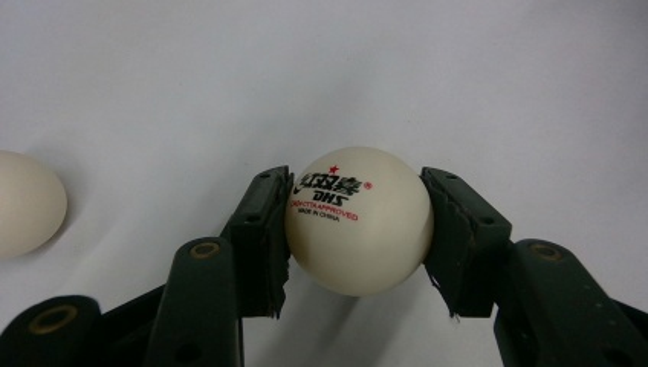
1. Tell me the distance between the camera and the held ball located at (x=359, y=220). (Unit: m)
0.067
2. In this picture, how far from the camera is point (x=116, y=103), in m?
0.155
3. What depth does the camera see point (x=32, y=162) at, in m?
0.124
4. farther from camera: point (x=3, y=245) or point (x=233, y=251)?
point (x=3, y=245)
5. Estimate the camera's range to point (x=644, y=176). (Unit: m)
0.140
6. How much distance separates the camera from point (x=508, y=14), in m?
0.165
7. Point (x=51, y=162) is less than 0.093m from camera, true?
no
